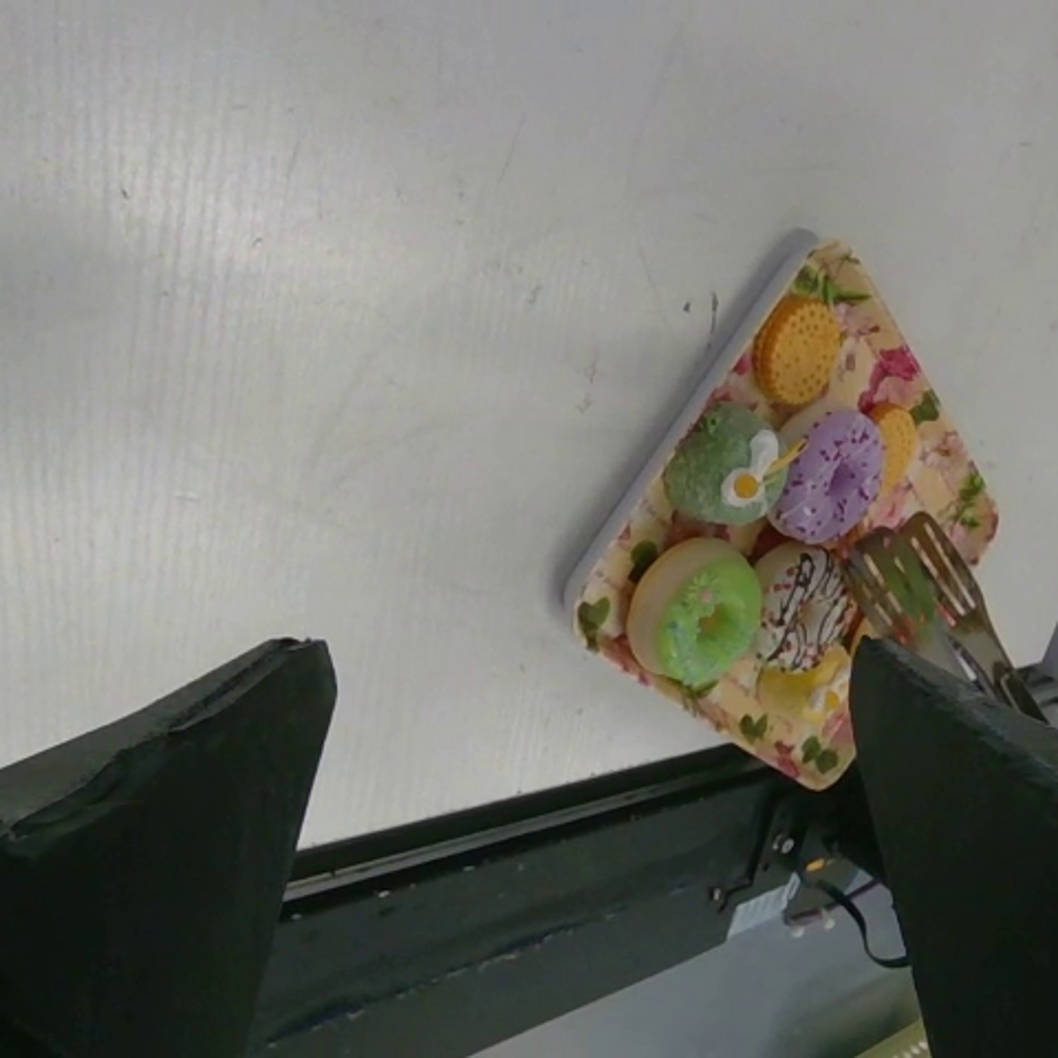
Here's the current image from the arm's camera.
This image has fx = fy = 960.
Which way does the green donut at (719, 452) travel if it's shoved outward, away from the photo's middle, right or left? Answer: right
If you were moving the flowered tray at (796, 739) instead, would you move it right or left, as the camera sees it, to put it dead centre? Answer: left
